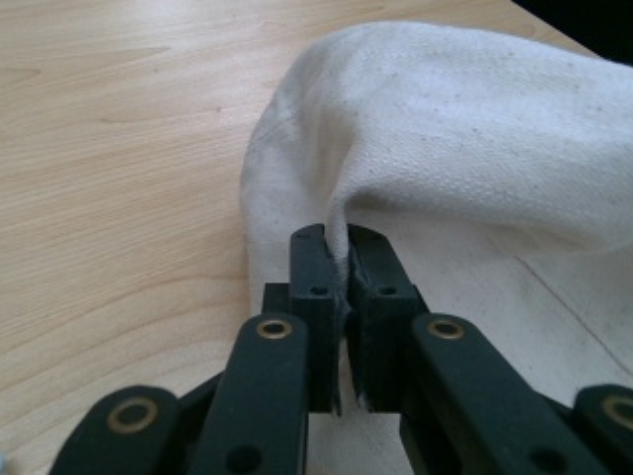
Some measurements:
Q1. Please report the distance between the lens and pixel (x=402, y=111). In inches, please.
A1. About 3.8 in.

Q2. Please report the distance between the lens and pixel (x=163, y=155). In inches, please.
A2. About 7.7 in.

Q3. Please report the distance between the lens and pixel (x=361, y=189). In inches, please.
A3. About 3.6 in.

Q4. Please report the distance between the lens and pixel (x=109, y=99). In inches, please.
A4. About 8.3 in.

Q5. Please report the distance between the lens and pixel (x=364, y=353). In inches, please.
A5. About 3.2 in.

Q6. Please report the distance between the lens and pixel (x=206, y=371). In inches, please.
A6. About 5.5 in.

